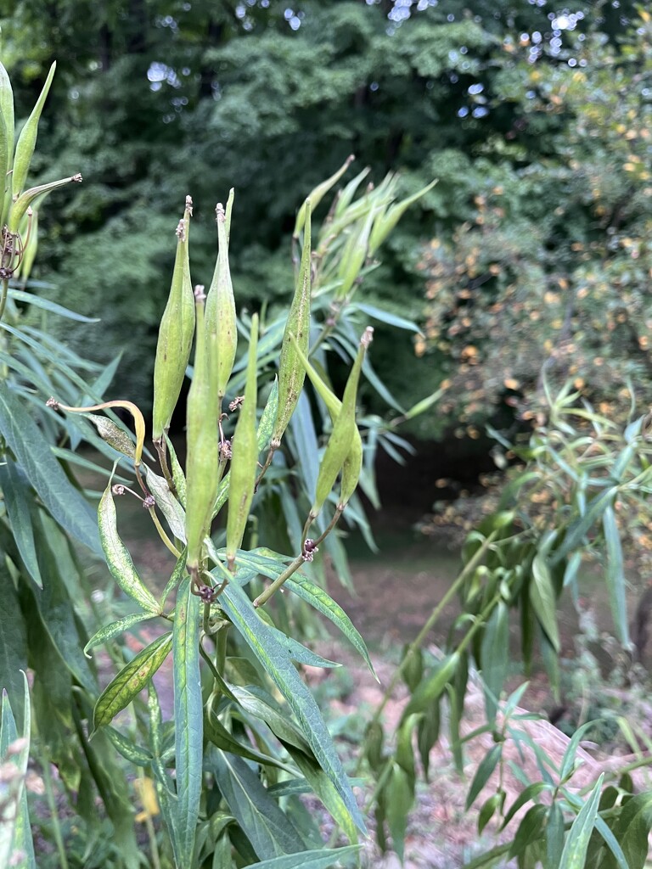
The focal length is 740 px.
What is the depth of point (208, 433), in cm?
18.5
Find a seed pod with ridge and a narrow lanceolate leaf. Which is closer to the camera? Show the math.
Seed pod with ridge: pixel (199, 447), depth: about 18.5 cm
Narrow lanceolate leaf: pixel (289, 691), depth: about 21.3 cm
Comparison: 18.5 < 21.3
Answer: seed pod with ridge
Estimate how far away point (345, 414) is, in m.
0.204
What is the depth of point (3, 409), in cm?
31.7
